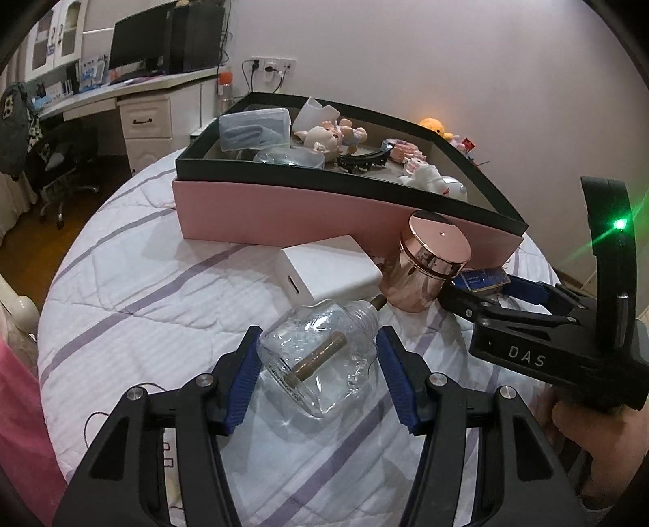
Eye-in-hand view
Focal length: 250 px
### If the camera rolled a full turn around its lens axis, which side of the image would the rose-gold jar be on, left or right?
right

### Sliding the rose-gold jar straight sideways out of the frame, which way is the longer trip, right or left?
left

